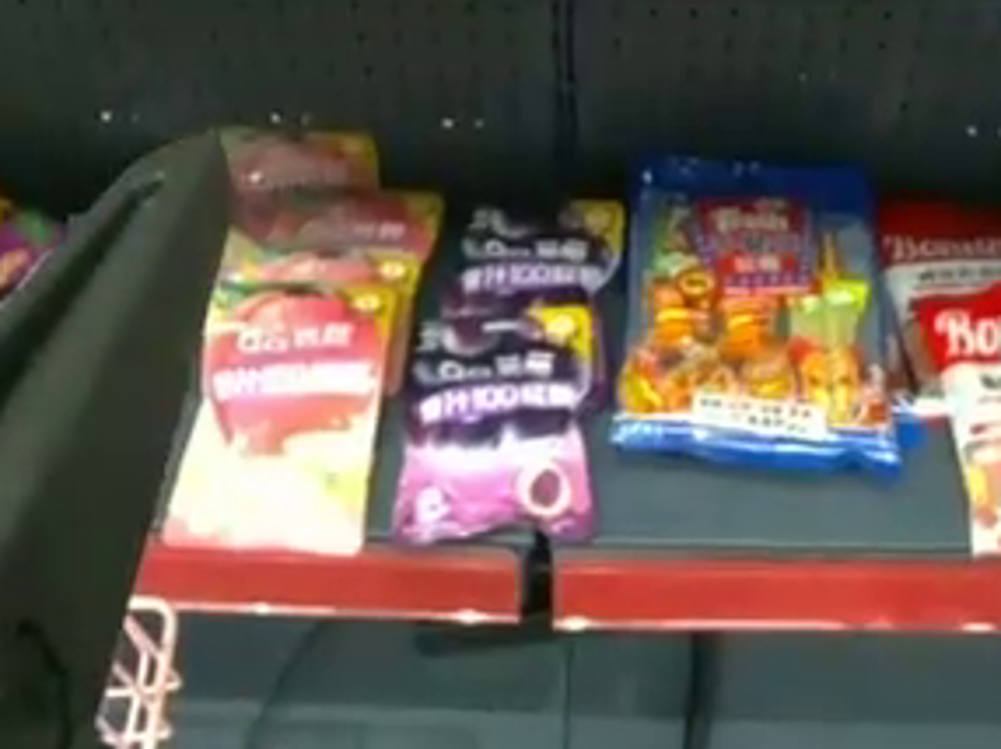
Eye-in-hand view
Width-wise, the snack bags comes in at 120mm.
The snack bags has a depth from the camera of 679mm.
